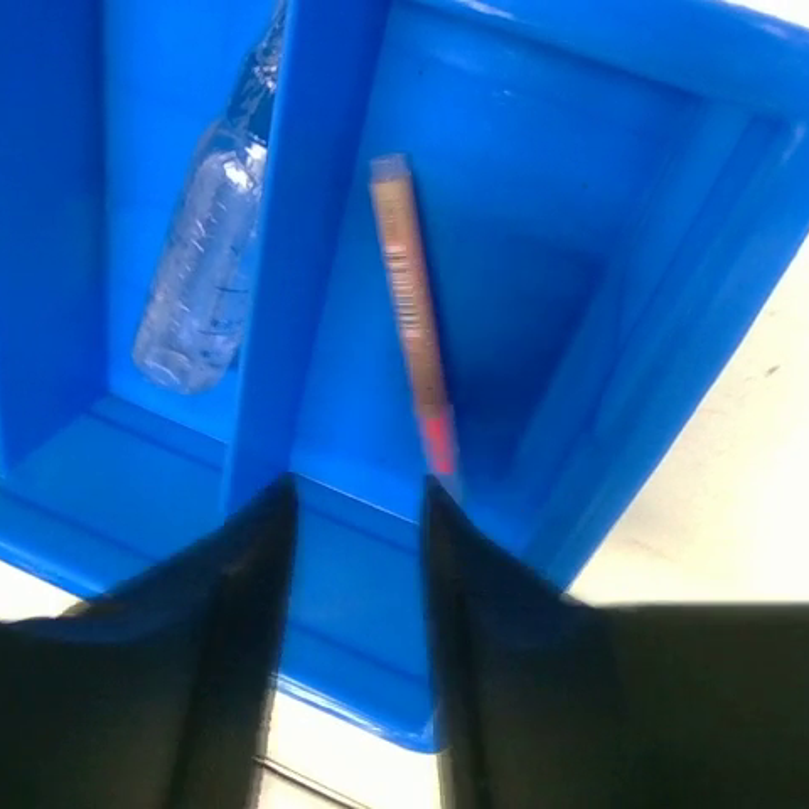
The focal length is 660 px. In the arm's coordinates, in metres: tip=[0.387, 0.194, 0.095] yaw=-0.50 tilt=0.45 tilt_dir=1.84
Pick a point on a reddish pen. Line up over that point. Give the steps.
Reddish pen: at (412, 310)
Going straight down, the gripper lands at: (444, 343)
Gap right in the image ≈ -0.010 m
Gap up in the image ≈ 0.012 m
Image right, in the arm's axes = (cos(yaw), sin(yaw)) = (cos(-0.50), sin(-0.50)) = (0.878, -0.479)
Image up, in the arm's axes = (-sin(yaw), cos(yaw)) = (0.479, 0.878)
Move = gap right * image right + gap up * image up = -0.010 * (0.878, -0.479) + 0.012 * (0.479, 0.878) = (-0.003, 0.015) m
New position = tip + move = (0.387, 0.194) + (-0.003, 0.015) = (0.384, 0.209) m
Length of the move = sqrt((-0.003)^2 + 0.015^2) = 0.015 m
Lined up already (within 0.02 m)? 0.015 < 0.02, so yes
